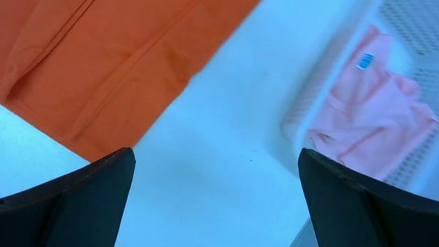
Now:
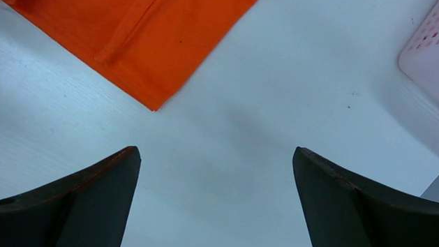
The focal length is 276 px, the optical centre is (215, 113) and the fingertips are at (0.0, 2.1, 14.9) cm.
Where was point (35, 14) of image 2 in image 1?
[16, 105]
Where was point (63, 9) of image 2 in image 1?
[39, 102]
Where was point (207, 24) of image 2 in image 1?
[146, 110]
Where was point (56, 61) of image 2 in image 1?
[29, 139]
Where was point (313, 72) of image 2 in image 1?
[225, 138]
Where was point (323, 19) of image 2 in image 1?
[229, 102]
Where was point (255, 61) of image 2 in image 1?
[182, 132]
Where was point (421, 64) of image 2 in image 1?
[296, 133]
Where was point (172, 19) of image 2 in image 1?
[121, 106]
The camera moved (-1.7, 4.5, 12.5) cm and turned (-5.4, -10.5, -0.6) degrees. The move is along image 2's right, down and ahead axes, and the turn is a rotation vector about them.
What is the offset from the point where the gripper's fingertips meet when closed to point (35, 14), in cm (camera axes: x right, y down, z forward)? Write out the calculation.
Match in image 1: (16, 105)
Lens distortion: small
Without the rotation = (16, 105) rotated by (5.4, 10.5, 0.6) degrees = (84, 79)
Parallax in y = 79 − 14 = 65 px
Pixels from centre = 79 − 113 = -34 px
Depth = (focal length × move down − pixels from centre × move ahead) / parallax = (276 × 4.5 − (-34) × 12.5) / 65 = (1242 − (-425)) / 65 = 1667 / 65 = 25.6 cm
Right of the camera ≈ -16.9 cm
Down from the camera ≈ -9.4 cm
From the fingertips = (right, down, depth) − fingertips = (-16.9, -9.4, 25.6) − (0.0, 2.1, 14.9) = (-16.9, -11.5, 10.7) cm
Would closing now pinch that exact spot? no
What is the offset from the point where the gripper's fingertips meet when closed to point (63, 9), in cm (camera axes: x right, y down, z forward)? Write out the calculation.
Match in image 1: (39, 102)
Lens distortion: small
Without the rotation = (39, 102) rotated by (5.4, 10.5, 0.6) degrees = (103, 76)
Parallax in y = 76 − 9 = 67 px
Pixels from centre = 76 − 113 = -37 px
Depth = (focal length × move down − pixels from centre × move ahead) / parallax = (276 × 4.5 − (-37) × 12.5) / 67 = (1242 − (-462.5)) / 67 = 1704.5 / 67 = 25.4 cm
Right of the camera ≈ -14.1 cm
Down from the camera ≈ -9.8 cm
From the fingertips = (right, down, depth) − fingertips = (-14.1, -9.8, 25.4) − (0.0, 2.1, 14.9) = (-14.1, -11.9, 10.5) cm
Would closing now pinch that exact spot? no
